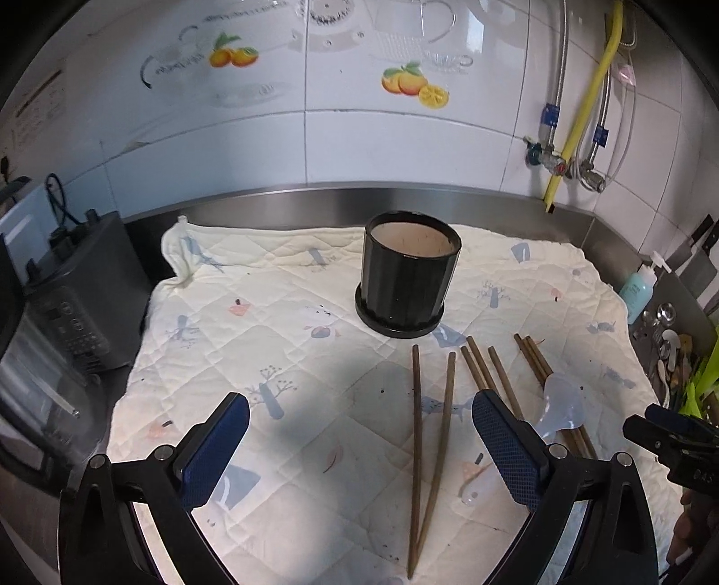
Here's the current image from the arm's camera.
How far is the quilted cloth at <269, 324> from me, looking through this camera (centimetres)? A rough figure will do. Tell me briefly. Roughly 32 centimeters.
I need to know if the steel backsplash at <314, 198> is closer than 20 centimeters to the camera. No
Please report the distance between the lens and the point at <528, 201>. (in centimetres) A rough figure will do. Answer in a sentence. I'd estimate 41 centimeters.
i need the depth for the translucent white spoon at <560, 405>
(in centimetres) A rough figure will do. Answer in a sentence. The depth is 25 centimeters.
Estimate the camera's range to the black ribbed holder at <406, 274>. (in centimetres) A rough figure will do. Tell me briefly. About 26 centimeters.
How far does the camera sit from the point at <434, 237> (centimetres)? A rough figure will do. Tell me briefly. About 31 centimeters.
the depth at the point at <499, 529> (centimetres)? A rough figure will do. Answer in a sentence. It's 17 centimeters away.
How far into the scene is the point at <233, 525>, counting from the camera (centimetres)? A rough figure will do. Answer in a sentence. I'd estimate 16 centimeters.
